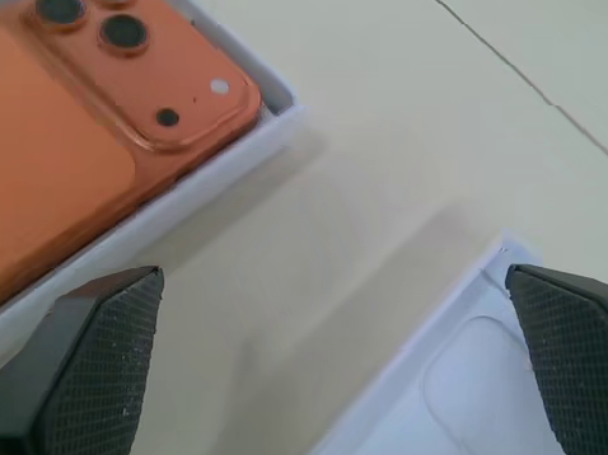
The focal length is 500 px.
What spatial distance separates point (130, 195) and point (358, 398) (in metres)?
0.09

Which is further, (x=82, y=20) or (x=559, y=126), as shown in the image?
(x=559, y=126)

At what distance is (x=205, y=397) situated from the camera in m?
0.14

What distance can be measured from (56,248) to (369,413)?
0.10 m

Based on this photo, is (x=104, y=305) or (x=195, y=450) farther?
(x=195, y=450)

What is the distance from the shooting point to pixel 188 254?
0.508 feet

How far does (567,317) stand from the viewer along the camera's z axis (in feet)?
0.27

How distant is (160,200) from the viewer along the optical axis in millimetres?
144

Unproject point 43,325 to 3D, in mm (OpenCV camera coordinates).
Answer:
(-37, 14, 69)

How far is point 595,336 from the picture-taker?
7.4 cm

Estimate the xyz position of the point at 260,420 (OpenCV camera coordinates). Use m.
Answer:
(-0.012, 0.054, 0.138)

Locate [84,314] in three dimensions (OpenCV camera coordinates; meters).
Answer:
(-0.031, 0.012, 0.070)

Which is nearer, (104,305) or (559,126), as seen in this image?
(104,305)

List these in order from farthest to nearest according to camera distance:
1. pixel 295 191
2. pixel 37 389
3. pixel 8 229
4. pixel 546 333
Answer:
pixel 295 191, pixel 8 229, pixel 546 333, pixel 37 389

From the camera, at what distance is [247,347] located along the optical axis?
147 millimetres

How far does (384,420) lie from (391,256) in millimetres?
55

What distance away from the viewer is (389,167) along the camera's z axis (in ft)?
0.63

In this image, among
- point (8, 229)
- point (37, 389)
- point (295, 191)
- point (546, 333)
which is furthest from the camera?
point (295, 191)

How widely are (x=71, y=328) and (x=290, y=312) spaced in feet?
0.31

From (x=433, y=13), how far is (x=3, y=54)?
187mm

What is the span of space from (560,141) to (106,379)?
0.22 metres

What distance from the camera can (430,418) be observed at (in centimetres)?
14.8

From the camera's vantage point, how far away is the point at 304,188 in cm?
17.8
